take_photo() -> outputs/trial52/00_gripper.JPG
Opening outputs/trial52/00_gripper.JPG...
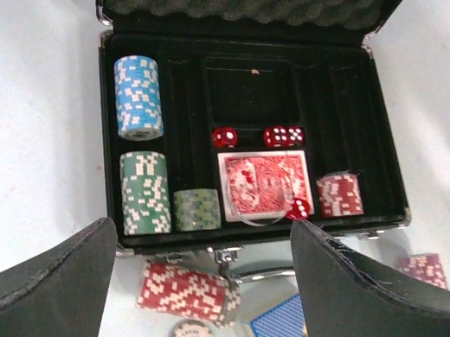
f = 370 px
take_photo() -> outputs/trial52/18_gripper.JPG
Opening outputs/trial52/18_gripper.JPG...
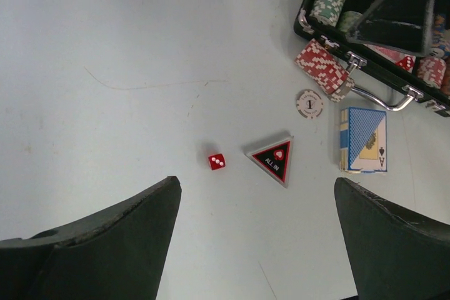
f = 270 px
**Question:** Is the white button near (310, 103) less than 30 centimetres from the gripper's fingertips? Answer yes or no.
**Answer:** Yes.

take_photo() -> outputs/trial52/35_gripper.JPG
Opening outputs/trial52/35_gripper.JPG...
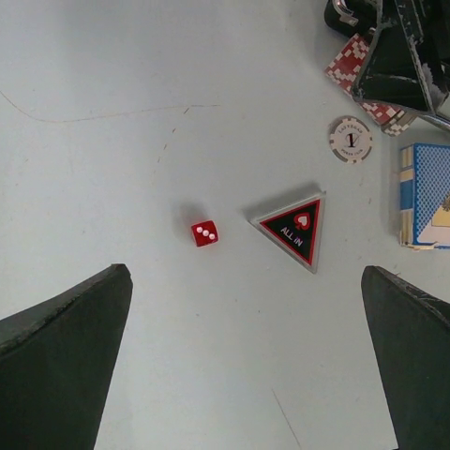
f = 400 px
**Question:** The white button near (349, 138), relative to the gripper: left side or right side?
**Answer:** Right.

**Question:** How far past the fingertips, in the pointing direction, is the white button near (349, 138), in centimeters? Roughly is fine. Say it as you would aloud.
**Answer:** Twenty centimetres.

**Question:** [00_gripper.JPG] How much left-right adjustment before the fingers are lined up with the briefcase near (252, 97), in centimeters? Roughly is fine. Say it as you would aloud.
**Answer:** Right five centimetres.

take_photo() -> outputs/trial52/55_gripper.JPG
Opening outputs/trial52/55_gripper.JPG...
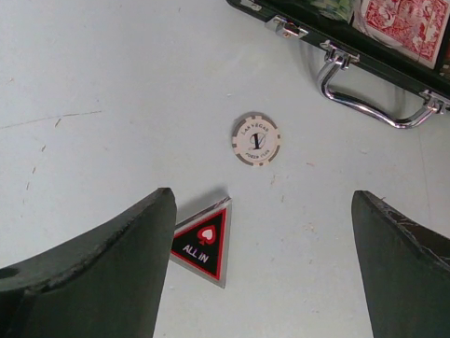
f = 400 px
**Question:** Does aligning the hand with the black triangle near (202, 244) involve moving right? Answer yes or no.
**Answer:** No.

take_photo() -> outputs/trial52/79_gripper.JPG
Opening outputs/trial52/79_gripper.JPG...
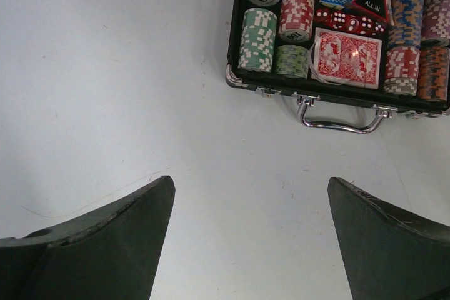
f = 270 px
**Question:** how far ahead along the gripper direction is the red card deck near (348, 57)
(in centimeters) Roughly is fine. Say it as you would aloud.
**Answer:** Twenty-two centimetres.

